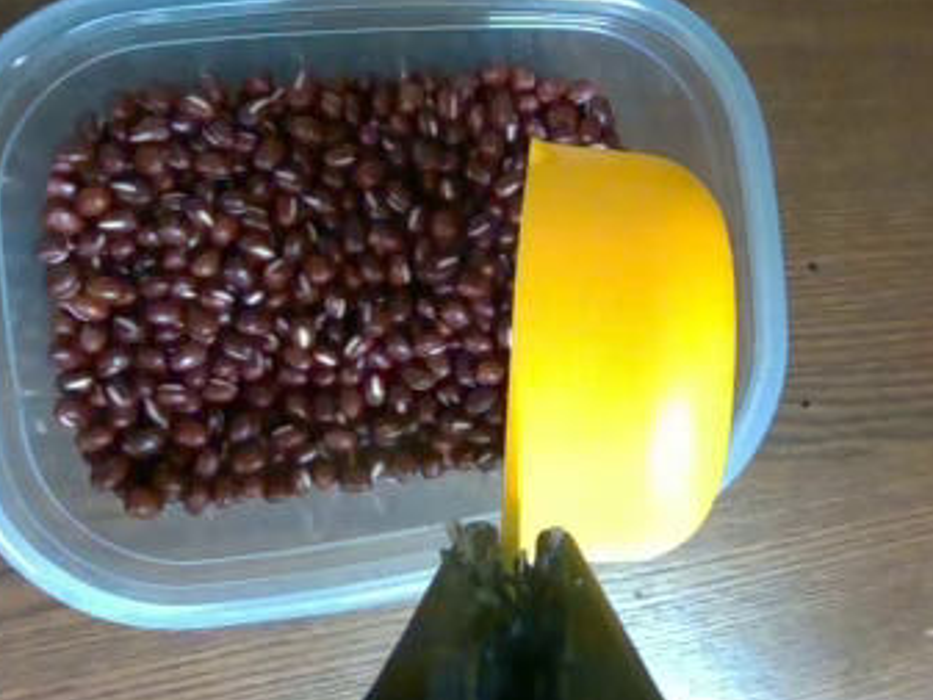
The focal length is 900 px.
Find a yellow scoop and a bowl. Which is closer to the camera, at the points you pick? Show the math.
Yellow scoop: pixel (624, 363), depth ≈ 10.9 cm
Bowl: pixel (328, 551), depth ≈ 17.6 cm
Compare the depths: 10.9 < 17.6
Answer: yellow scoop
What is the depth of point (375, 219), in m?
0.197
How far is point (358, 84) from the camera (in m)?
0.199
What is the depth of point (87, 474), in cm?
17.2
